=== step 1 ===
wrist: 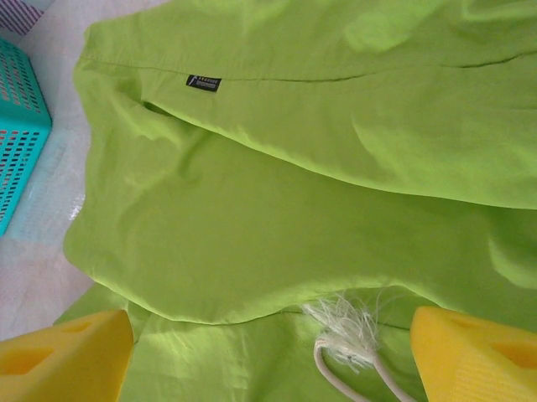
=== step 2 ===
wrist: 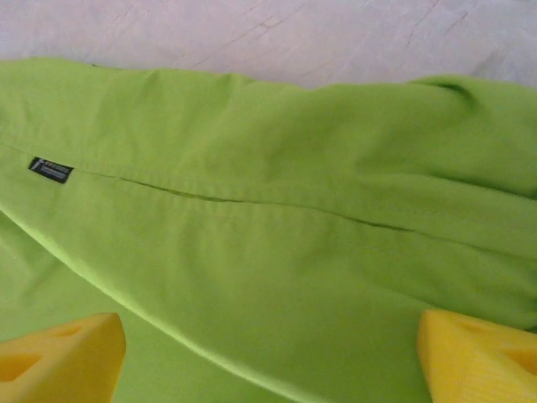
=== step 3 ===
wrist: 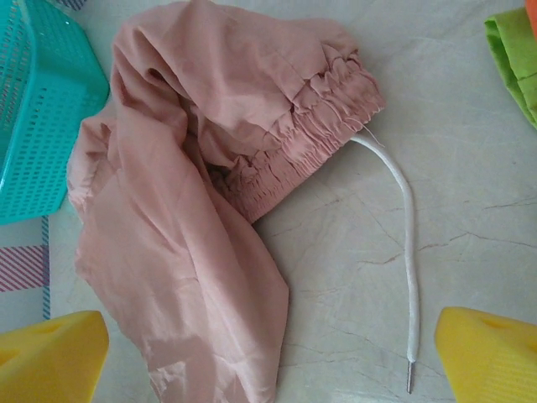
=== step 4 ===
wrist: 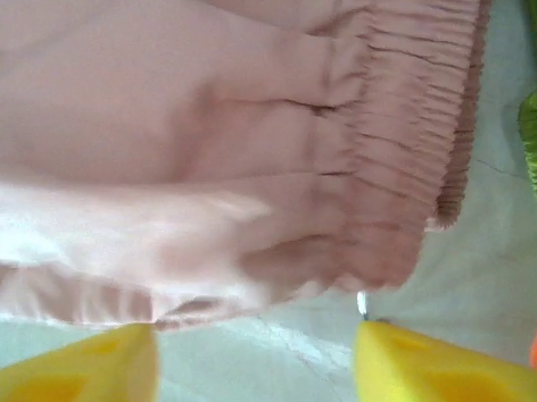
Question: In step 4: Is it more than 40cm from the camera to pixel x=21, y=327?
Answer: no

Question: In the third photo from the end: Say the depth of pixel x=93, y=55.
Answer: Depth: 22cm.

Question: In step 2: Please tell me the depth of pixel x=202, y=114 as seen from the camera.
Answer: Looks like 15cm.

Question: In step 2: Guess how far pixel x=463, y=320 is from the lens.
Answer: Maybe 8cm.

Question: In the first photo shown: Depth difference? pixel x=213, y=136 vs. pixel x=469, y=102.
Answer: 12cm farther.

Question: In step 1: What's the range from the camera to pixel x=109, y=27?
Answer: Looks like 35cm.

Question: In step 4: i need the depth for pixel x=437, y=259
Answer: I'd say 19cm.

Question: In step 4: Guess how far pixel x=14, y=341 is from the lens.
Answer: Somewhere near 28cm.

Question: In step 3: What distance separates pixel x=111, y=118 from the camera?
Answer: Around 34cm.

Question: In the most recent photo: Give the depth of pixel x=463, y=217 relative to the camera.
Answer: 18cm, roughly.

